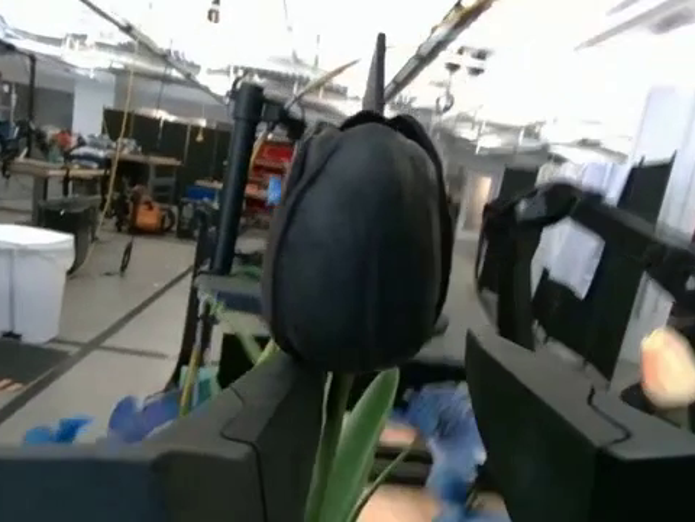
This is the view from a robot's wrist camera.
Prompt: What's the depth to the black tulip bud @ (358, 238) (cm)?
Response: 8

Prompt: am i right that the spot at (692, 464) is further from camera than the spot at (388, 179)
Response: no

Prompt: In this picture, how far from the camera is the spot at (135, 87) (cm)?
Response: 488

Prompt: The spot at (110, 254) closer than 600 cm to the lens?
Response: yes

